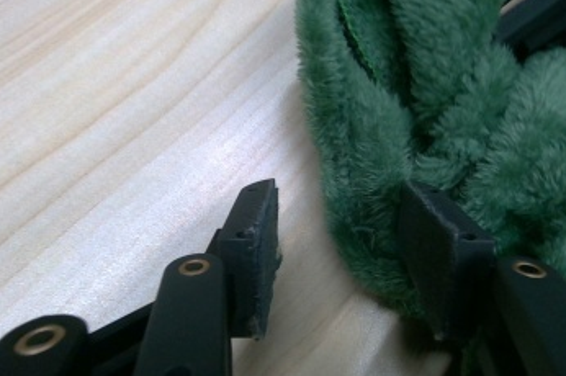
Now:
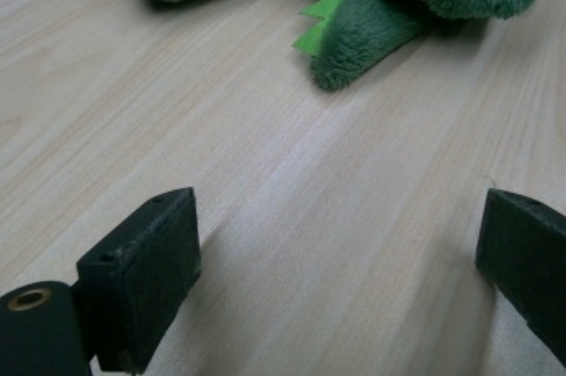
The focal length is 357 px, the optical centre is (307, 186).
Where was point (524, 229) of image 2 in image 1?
on the gripper
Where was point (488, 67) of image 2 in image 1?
out of view
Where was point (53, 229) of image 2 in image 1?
out of view
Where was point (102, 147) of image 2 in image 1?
out of view
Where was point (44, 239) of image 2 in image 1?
out of view
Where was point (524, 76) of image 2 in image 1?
out of view
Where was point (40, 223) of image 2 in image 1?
out of view
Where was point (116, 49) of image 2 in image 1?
out of view
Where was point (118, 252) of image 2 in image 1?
on the gripper
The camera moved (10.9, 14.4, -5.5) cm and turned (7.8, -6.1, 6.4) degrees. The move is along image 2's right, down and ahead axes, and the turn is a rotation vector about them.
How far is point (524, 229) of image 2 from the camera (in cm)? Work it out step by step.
Match in image 1: it moves with the camera, so can't triangulate
Depth ≈ 7.3 cm
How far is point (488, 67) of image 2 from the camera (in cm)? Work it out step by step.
Match in image 1: out of view, so can't triangulate
Depth ≈ 14.0 cm
